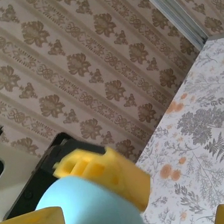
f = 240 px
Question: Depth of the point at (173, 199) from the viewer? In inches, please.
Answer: roughly 21.0 inches

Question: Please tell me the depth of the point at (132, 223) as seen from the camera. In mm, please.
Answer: roughly 95 millimeters

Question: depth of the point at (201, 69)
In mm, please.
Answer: roughly 715 millimeters

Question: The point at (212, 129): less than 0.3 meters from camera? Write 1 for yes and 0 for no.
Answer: 0

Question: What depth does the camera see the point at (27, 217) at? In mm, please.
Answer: roughly 83 millimeters

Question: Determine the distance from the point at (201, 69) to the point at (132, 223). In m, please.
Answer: roughly 0.695 meters

